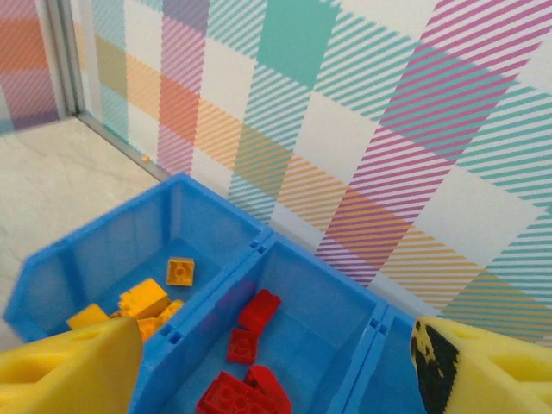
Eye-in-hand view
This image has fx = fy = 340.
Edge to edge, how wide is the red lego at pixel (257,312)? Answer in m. The width across the red lego at pixel (257,312) works out to 0.031 metres.
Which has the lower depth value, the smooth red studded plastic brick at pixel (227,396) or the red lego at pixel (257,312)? Weighing the smooth red studded plastic brick at pixel (227,396) against the red lego at pixel (257,312) for camera distance, the nearer is the smooth red studded plastic brick.
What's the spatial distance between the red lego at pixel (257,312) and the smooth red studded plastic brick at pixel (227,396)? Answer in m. The real-world distance between the red lego at pixel (257,312) and the smooth red studded plastic brick at pixel (227,396) is approximately 0.100 metres.
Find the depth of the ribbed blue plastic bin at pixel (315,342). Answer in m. The ribbed blue plastic bin at pixel (315,342) appears at a camera distance of 0.430 metres.
